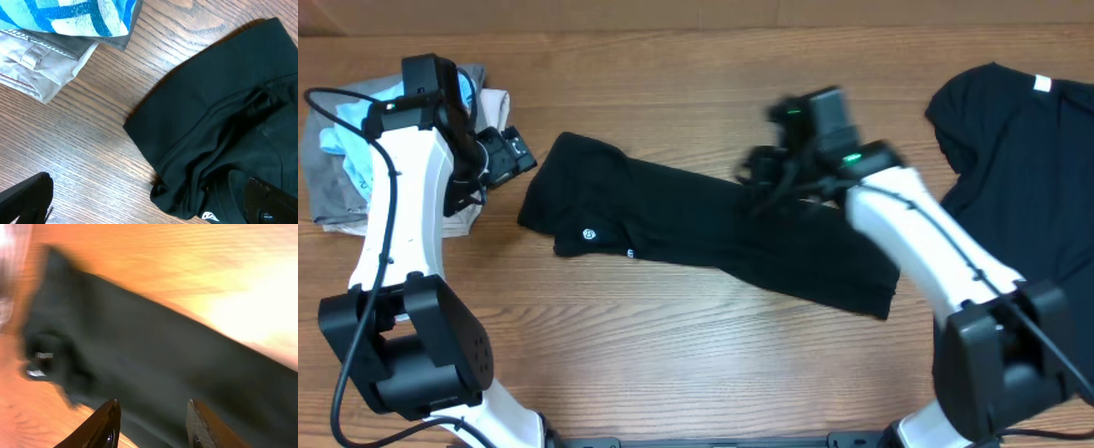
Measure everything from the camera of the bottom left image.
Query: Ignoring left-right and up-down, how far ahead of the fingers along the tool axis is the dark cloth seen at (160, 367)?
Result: Close to 12.7 cm.
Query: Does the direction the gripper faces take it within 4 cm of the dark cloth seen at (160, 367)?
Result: no
